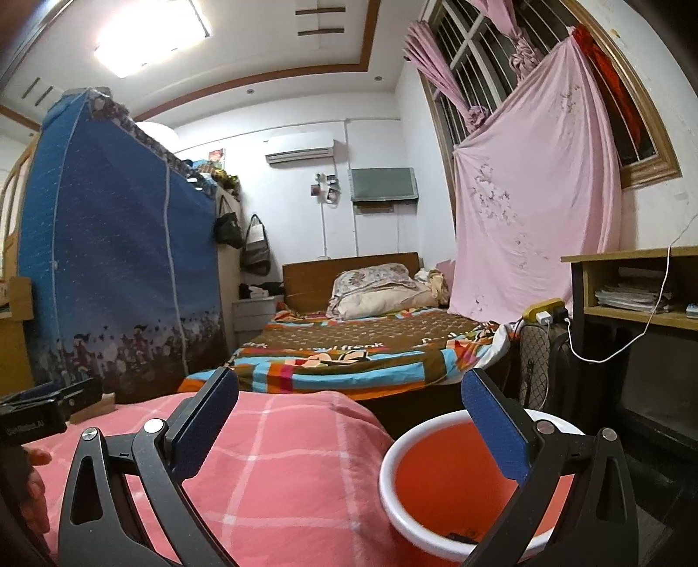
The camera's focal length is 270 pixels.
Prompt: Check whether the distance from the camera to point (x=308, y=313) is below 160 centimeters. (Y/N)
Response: N

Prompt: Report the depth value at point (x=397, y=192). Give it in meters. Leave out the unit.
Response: 2.742

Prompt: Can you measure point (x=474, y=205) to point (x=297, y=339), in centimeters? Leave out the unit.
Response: 144.0

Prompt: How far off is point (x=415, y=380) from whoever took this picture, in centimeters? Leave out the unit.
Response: 75.2

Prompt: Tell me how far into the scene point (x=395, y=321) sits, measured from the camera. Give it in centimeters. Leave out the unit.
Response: 182.1

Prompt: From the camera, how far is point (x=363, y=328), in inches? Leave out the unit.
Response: 67.2

